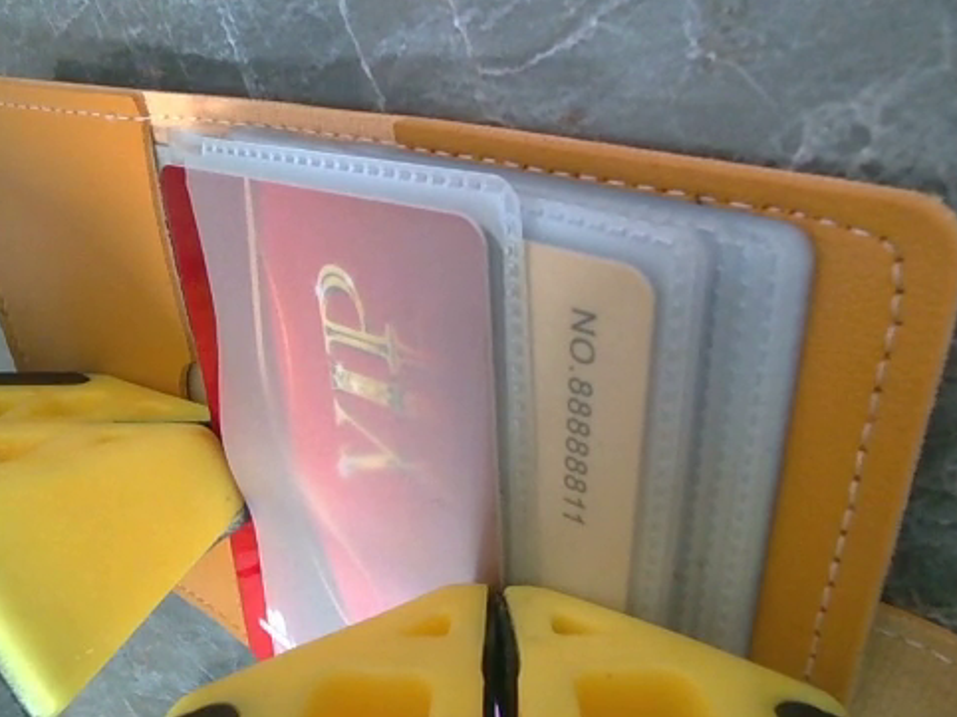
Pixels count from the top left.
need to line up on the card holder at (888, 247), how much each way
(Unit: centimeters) 3.0 centimetres right and 5.1 centimetres up
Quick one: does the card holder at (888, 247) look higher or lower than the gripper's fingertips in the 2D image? higher
